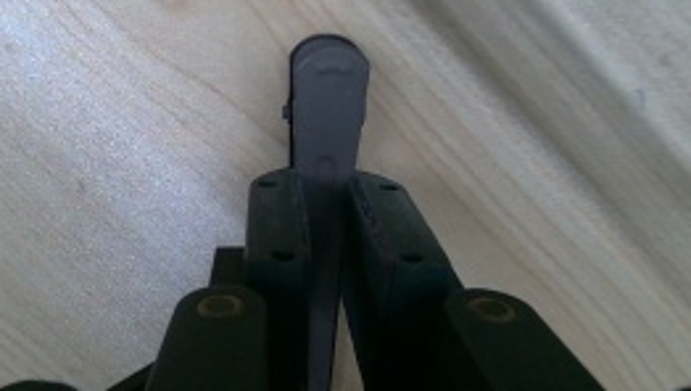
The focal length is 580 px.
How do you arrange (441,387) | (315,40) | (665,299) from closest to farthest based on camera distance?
1. (441,387)
2. (315,40)
3. (665,299)

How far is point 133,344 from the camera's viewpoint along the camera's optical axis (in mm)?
116

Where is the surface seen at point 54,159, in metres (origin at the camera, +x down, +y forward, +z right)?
(-0.007, 0.107, -0.057)

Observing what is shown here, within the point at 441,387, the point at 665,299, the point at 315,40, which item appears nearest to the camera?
the point at 441,387

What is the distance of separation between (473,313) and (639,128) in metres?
0.066

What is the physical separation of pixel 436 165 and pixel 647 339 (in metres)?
0.059

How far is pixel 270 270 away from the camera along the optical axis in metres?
0.074

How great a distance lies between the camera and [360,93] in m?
0.094

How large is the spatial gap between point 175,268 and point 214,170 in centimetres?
2.2

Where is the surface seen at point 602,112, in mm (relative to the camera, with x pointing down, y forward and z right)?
(-16, 116, 48)

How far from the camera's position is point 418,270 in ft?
0.245

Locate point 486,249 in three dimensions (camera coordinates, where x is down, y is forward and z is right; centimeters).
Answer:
(1.1, 11.9, 2.8)

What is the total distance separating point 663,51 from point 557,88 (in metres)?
0.020

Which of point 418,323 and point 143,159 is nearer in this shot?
point 418,323

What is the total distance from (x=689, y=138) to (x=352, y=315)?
0.249ft

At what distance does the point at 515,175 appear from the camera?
0.117 meters

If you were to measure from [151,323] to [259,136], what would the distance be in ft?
0.149

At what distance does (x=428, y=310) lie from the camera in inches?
3.01

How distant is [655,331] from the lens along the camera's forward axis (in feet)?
0.415

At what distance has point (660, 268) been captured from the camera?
4.86 inches

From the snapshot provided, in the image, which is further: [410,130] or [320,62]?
[410,130]

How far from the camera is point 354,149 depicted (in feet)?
0.313
